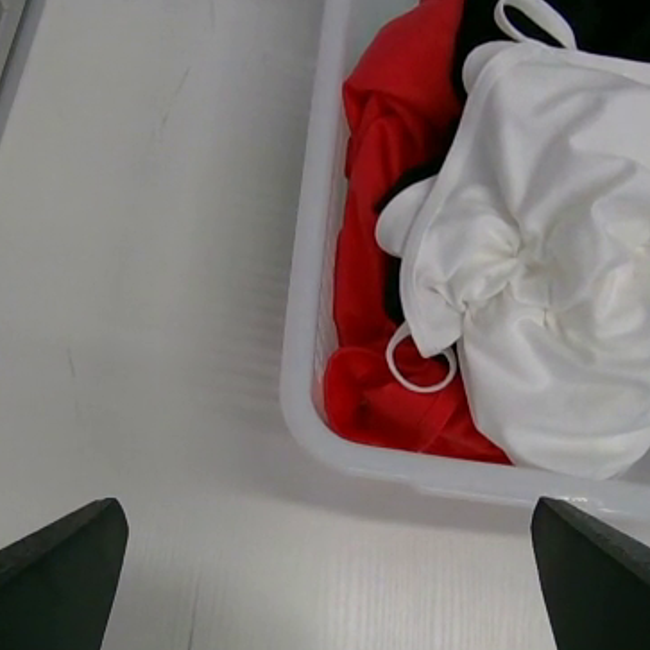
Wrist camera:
How far off are the gripper fingertips from the white basket near column 547, row 484? Answer: approximately 7.6 inches
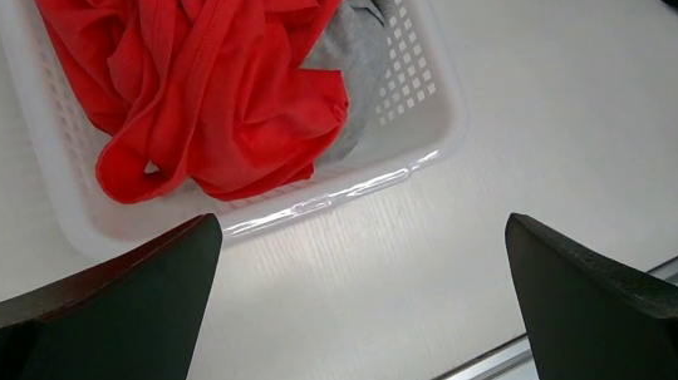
How far off are the gripper fingertips from the white basket near column 448, row 114? Answer: approximately 8.4 inches
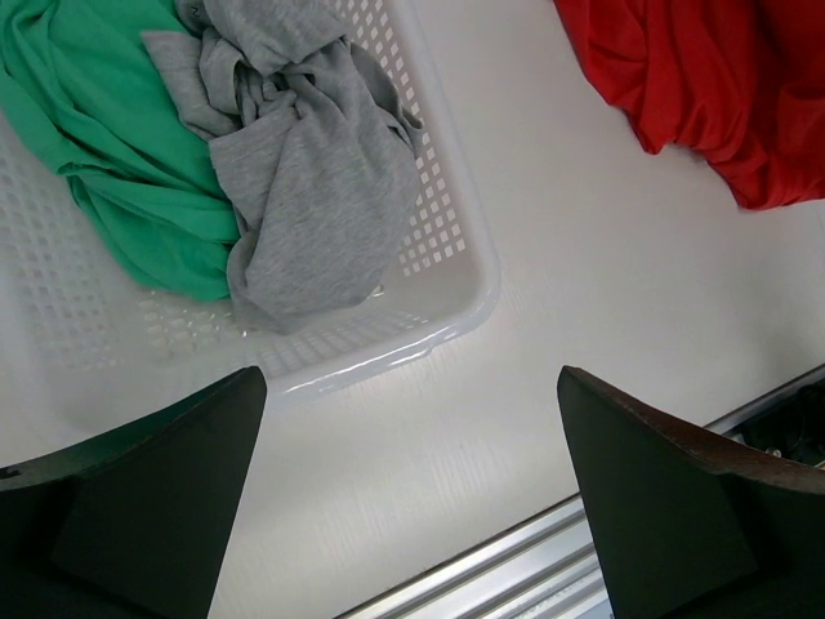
How far off are the gripper fingertips from the grey cloth near column 310, row 168? Answer: approximately 6.9 inches
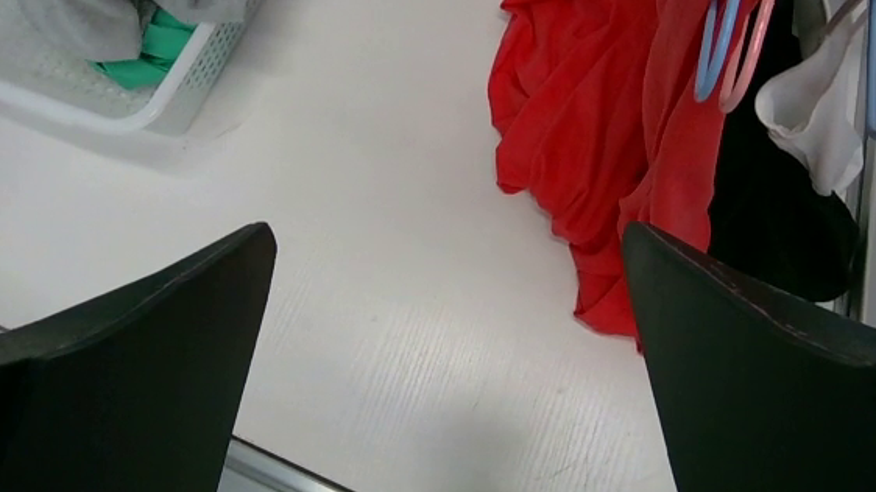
How far off are the gripper fingertips from the black garment near column 777, row 207? Answer: approximately 16.8 inches
